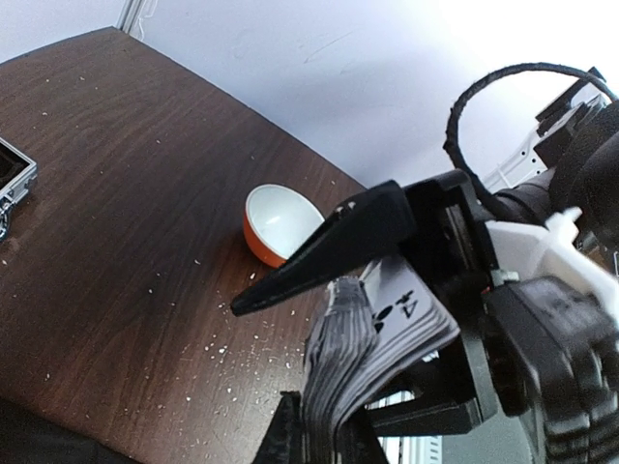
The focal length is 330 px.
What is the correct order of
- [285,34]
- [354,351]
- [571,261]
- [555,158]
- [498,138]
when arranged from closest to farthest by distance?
[571,261] → [354,351] → [555,158] → [285,34] → [498,138]

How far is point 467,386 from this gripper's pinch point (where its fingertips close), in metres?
0.07

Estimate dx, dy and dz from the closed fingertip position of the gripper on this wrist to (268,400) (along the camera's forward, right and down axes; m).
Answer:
(0.200, -0.051, 0.105)

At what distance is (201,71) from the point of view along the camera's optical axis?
623mm

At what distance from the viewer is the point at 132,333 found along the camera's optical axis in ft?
0.82

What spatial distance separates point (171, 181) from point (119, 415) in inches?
11.06

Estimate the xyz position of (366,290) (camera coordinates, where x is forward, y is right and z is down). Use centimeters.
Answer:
(11.1, 1.6, 1.7)

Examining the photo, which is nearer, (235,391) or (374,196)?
(374,196)

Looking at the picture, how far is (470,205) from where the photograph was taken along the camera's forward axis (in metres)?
0.11

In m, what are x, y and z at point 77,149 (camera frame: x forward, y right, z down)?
(0.311, -0.293, -0.112)

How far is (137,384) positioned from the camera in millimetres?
228

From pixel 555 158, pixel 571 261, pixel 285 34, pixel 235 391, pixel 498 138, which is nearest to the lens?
pixel 571 261

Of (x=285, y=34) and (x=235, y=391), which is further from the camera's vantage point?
(x=285, y=34)

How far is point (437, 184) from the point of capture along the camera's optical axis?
11.2 cm

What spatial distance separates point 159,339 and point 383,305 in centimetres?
24.4

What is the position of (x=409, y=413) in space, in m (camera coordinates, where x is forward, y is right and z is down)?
(0.118, 0.037, 0.070)

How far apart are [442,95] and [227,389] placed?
24.82 inches

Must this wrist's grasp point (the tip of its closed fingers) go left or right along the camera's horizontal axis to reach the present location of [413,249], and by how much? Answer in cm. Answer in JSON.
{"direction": "right", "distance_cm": 3.6}

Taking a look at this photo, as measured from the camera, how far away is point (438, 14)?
47.9cm

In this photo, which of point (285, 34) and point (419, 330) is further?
point (285, 34)

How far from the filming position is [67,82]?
34.8cm

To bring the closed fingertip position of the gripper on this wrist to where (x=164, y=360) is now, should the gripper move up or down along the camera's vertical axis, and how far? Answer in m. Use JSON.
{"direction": "down", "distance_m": 0.054}

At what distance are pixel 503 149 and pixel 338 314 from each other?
0.70 m

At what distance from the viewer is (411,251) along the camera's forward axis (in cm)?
12.3

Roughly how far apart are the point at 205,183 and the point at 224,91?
28.4cm

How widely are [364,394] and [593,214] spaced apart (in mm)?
123

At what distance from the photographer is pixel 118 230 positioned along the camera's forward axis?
0.30 metres
